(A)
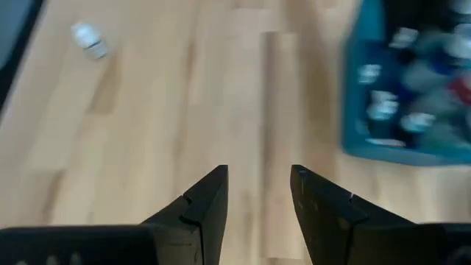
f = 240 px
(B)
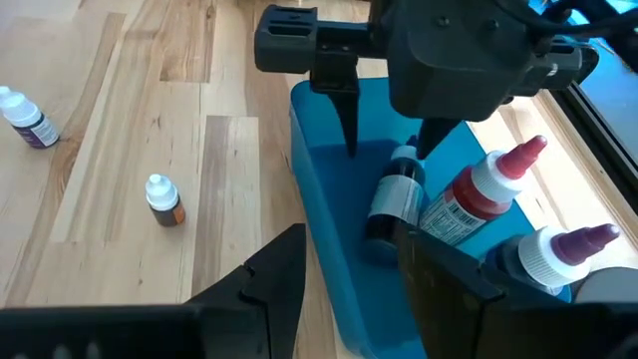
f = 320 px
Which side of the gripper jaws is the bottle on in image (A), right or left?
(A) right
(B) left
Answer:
A
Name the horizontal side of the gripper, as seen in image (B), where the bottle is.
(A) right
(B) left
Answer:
A
